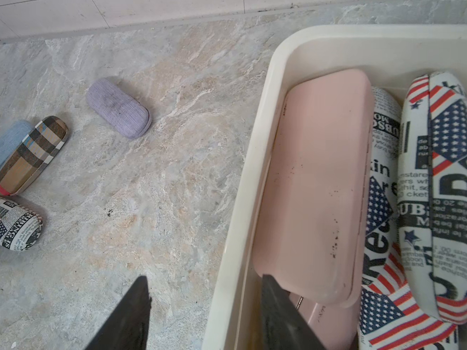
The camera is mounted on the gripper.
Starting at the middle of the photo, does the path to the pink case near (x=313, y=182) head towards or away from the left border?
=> away from
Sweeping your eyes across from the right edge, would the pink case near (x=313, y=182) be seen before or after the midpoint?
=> before
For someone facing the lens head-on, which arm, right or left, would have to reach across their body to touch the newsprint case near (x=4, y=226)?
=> left
